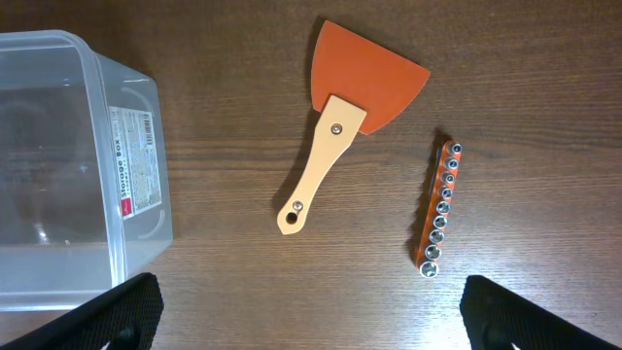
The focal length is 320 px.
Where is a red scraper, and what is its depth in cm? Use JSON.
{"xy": [367, 82], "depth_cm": 26.8}
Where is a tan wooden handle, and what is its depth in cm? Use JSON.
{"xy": [340, 122], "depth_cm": 27.1}
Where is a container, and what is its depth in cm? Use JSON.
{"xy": [85, 199], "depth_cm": 31.5}
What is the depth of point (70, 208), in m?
0.32
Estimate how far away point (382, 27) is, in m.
0.28
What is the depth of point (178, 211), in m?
0.31
